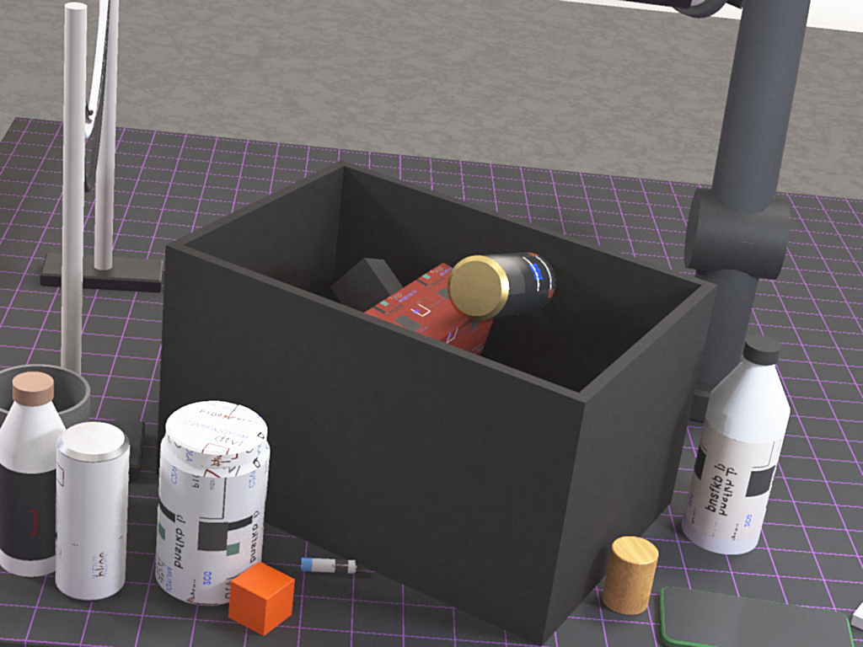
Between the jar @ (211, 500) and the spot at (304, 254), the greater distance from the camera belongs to the spot at (304, 254).
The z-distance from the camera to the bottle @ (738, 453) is 1.37 metres.
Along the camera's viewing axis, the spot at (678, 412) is 1.40 metres out.
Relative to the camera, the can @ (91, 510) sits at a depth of 1.22 metres.
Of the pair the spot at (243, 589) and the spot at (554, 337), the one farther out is the spot at (554, 337).
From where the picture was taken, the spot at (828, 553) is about 1.44 metres away.
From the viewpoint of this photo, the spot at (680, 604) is 1.33 metres away.
